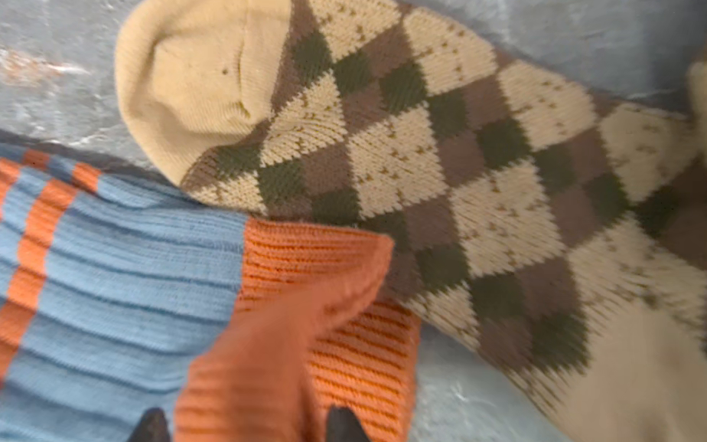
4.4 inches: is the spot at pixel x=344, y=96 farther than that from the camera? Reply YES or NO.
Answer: YES.
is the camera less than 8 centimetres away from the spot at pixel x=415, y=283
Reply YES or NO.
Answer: NO.
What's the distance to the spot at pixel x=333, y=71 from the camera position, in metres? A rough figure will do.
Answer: 0.15 metres.
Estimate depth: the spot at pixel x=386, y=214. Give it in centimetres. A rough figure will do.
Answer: 15 centimetres.
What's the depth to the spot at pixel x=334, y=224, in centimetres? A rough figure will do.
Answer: 15 centimetres.
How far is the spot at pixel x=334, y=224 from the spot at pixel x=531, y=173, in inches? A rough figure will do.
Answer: 2 inches.
